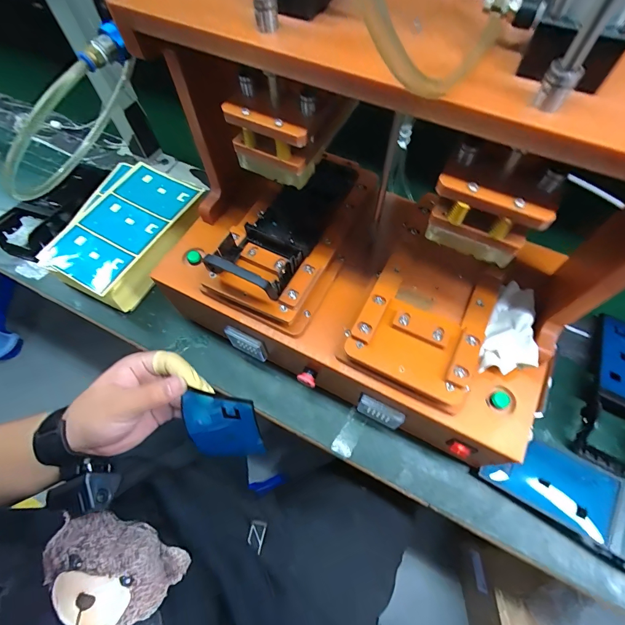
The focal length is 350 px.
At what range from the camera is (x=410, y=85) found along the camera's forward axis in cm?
16.9

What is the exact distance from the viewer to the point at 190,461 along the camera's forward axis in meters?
0.494

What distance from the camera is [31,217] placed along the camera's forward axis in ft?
1.993

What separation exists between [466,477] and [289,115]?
0.444m

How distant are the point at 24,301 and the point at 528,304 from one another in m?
1.562

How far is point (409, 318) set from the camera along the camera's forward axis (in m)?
0.353

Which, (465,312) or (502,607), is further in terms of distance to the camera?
(502,607)

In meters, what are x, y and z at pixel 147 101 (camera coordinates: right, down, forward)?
(-0.272, -0.349, 0.579)

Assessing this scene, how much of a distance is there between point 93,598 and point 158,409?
0.150 metres

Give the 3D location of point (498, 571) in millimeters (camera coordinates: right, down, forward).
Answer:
(435, 607, 820)

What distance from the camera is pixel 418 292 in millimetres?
381

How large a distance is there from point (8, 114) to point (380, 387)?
3.130 feet

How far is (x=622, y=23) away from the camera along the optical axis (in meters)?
0.175

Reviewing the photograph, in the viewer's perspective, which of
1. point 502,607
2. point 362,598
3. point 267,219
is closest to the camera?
point 267,219

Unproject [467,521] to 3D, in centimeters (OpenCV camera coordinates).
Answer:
(18.3, 24.6, 41.2)

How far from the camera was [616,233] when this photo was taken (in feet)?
1.092

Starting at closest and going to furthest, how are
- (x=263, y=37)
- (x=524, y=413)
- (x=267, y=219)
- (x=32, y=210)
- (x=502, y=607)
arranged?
1. (x=263, y=37)
2. (x=524, y=413)
3. (x=267, y=219)
4. (x=32, y=210)
5. (x=502, y=607)

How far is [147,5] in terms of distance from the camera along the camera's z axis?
0.781 ft

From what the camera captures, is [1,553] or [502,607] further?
[502,607]

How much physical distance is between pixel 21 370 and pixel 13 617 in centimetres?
150.7

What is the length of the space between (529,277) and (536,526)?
0.288m

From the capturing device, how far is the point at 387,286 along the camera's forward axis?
0.377 meters

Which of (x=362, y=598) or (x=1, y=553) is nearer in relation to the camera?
(x=1, y=553)
